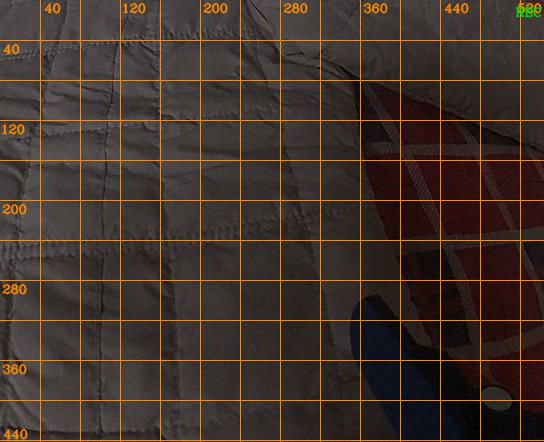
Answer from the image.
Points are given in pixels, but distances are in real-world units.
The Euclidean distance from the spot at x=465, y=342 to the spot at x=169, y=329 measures 123 millimeters.
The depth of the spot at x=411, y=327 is 155 millimeters.
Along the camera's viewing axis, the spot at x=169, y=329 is 142 millimeters out.
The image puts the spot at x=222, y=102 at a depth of 194 millimeters.
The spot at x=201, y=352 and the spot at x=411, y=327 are 73 millimeters apart.
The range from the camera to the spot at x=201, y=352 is 140 millimeters.
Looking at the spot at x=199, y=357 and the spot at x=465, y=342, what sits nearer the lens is the spot at x=199, y=357.
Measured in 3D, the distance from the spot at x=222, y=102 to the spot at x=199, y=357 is 109 millimeters.
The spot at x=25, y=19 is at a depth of 211 millimeters.
